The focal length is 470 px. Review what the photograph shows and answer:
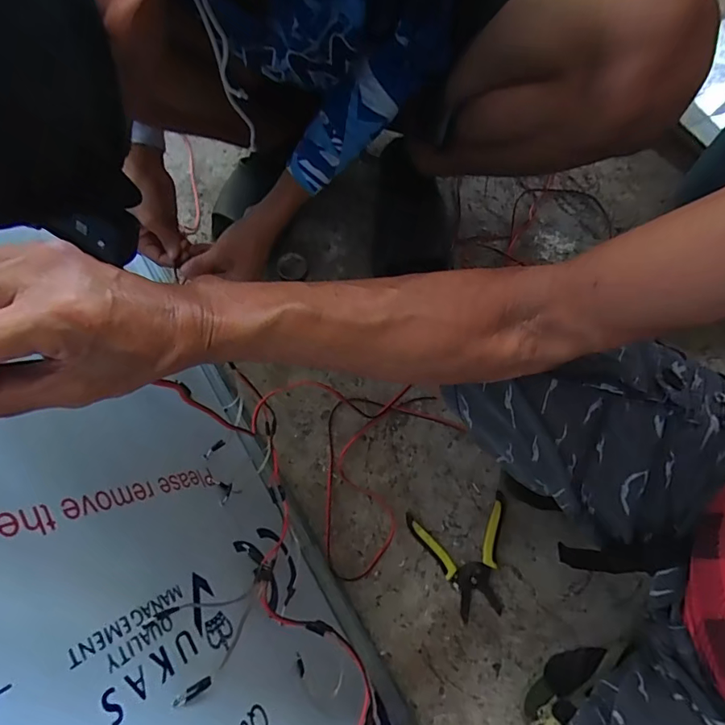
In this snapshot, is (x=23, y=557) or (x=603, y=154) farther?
(x=603, y=154)

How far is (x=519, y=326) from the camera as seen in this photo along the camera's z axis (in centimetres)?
32.7

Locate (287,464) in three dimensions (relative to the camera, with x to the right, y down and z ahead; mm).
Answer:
(-109, 148, 685)

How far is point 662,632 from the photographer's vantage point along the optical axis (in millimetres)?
413

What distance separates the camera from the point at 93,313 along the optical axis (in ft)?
0.651

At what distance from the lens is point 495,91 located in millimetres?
475

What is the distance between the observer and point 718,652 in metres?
0.348

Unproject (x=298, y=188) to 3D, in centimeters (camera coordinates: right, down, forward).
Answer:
(-7.3, -19.8, 53.6)

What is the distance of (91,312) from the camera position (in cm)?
19.8

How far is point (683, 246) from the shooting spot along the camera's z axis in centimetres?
25.0

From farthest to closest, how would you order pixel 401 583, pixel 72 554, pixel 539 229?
pixel 539 229 > pixel 401 583 > pixel 72 554

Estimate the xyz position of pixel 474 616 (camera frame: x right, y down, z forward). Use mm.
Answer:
(153, 345, 640)

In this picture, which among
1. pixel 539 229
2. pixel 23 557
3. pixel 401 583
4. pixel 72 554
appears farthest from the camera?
pixel 539 229

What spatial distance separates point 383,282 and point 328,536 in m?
0.462

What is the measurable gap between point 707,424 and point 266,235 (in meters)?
0.480

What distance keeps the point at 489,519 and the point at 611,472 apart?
0.914 ft

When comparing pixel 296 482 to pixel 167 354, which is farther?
pixel 296 482

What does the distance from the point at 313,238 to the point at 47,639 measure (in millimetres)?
619

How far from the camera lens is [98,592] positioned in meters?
0.349

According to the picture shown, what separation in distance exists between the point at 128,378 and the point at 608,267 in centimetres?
27.3

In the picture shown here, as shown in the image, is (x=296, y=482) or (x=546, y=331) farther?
(x=296, y=482)

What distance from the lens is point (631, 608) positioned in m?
0.648

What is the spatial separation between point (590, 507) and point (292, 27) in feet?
1.662
